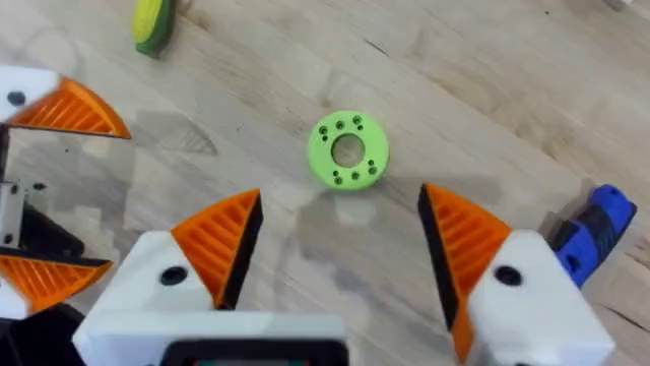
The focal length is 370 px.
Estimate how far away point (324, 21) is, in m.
0.427
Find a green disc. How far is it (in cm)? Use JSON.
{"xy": [346, 150], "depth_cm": 42.4}
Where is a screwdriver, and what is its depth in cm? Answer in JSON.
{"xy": [595, 229], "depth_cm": 37.3}
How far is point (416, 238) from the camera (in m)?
0.419
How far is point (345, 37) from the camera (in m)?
0.426
